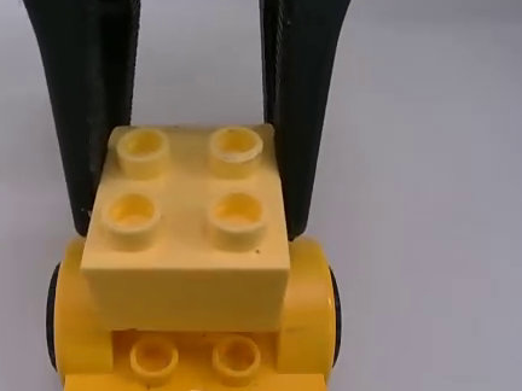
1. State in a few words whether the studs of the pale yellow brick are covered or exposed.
Exposed, nothing on top
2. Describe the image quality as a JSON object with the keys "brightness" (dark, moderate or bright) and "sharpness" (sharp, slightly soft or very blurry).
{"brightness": "moderate", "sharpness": "slightly soft"}
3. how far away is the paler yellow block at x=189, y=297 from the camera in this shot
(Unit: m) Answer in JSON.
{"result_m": 0.076}
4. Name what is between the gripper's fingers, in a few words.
A pale yellow toy brick
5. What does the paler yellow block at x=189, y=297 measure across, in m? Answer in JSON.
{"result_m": 0.031}
